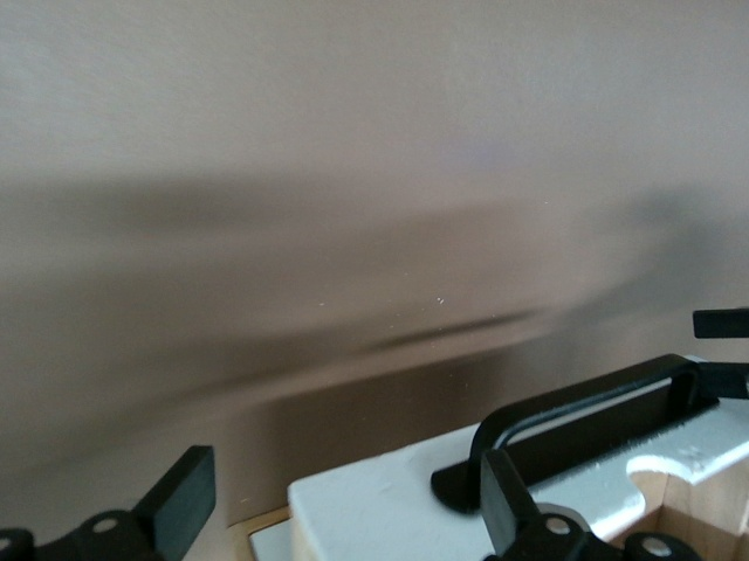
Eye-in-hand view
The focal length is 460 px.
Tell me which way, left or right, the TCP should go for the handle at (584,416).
right
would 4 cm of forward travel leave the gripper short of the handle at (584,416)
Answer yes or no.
yes
